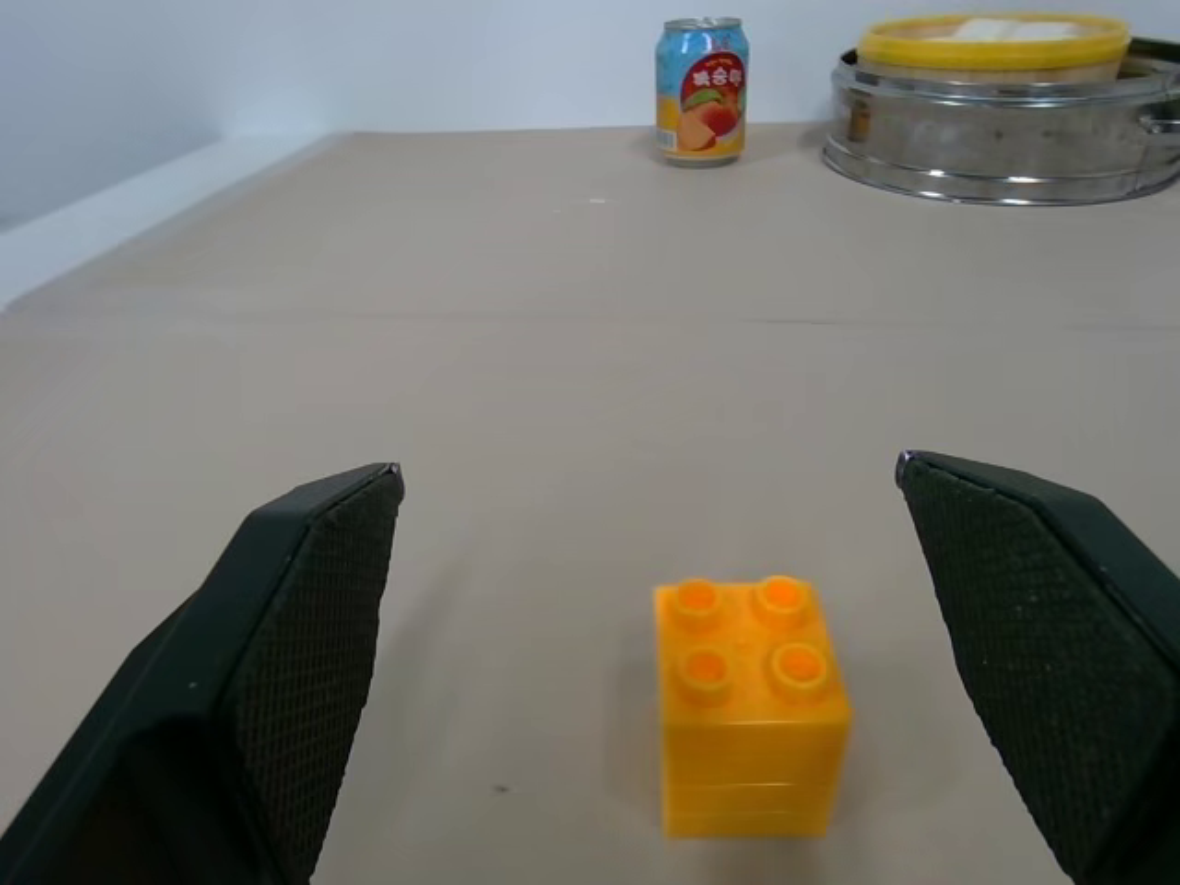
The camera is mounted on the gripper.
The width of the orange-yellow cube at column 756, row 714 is 3.1 centimetres.
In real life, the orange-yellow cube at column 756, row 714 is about 4.7 centimetres long.
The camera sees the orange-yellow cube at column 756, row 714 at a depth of 12.2 centimetres.
